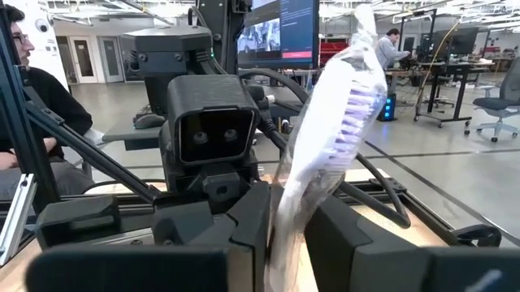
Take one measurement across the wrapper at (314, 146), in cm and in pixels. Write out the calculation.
True size ≈ 2.0 cm
Edge pixels: (291, 135), (350, 163)
Size in the image = √((350 - 291)² + (163 - 135)²) = 65 px
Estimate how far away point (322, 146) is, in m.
0.074
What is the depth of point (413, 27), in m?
4.659
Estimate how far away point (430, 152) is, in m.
3.241
